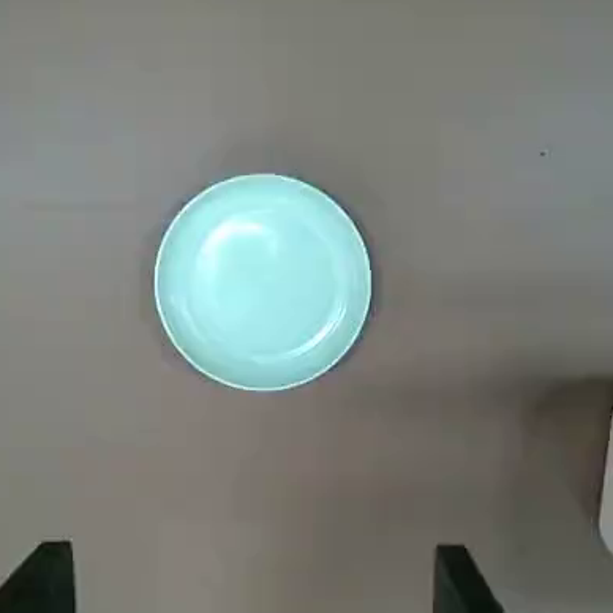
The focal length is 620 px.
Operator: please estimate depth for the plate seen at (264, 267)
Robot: Roughly 57.6 cm.
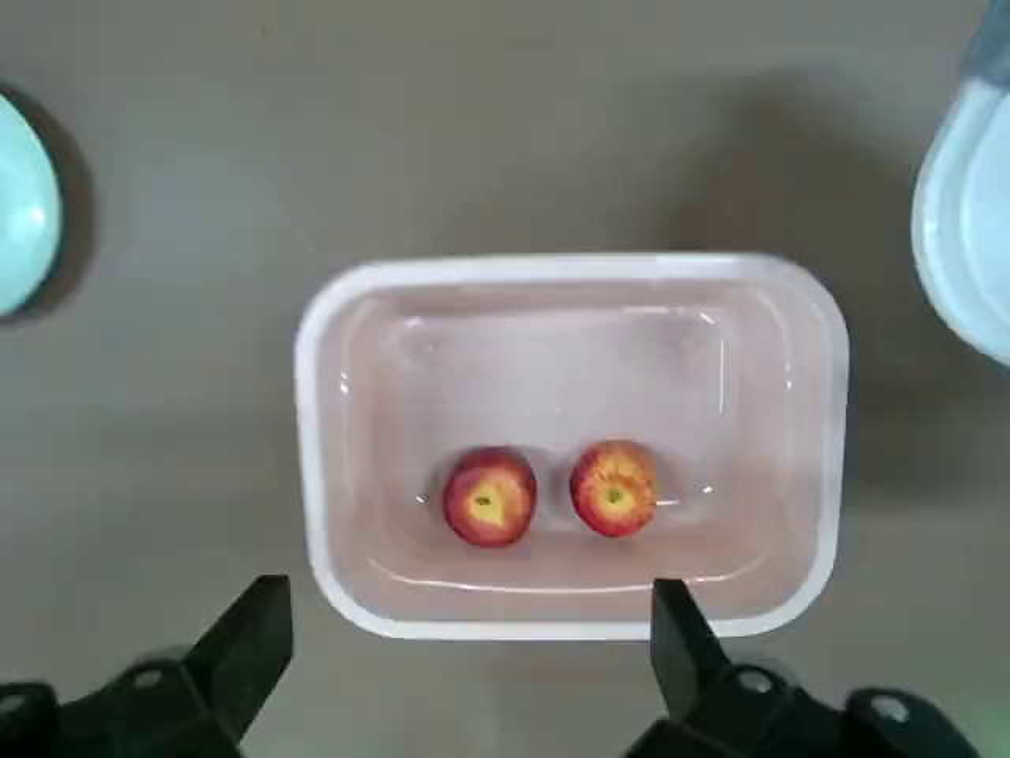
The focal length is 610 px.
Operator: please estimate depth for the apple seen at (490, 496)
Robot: Roughly 45.5 cm.
